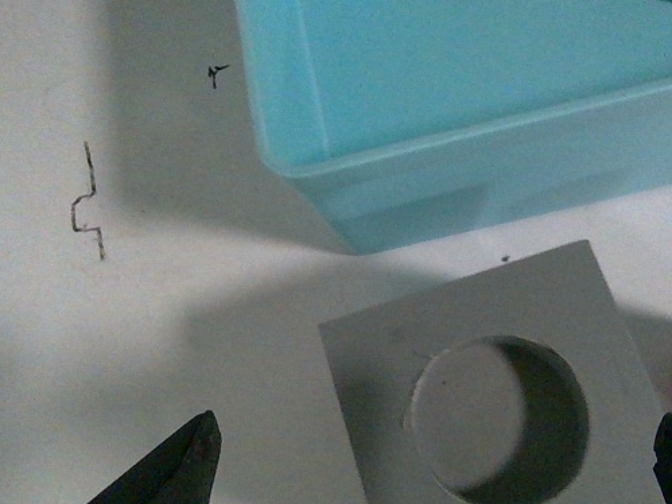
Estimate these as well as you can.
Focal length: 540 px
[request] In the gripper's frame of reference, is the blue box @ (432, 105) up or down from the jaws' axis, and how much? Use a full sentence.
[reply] The up/down move of the end effector in its own frame that lines it up with the blue box @ (432, 105) is 2.1cm up.
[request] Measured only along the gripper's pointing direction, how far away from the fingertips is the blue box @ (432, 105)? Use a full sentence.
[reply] The fingertips would draw level with the blue box @ (432, 105) after a forward move of 20.8cm.
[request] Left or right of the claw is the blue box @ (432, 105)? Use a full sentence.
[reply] The side of the gripper that the blue box @ (432, 105) is on is the right.
